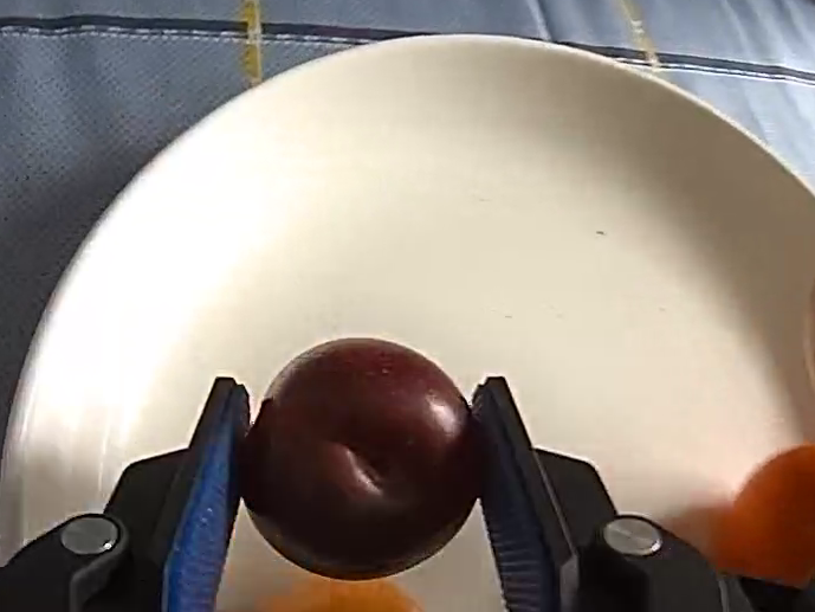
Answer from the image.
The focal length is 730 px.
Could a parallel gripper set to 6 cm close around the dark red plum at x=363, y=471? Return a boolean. True
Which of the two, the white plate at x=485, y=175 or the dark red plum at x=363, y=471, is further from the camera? The white plate
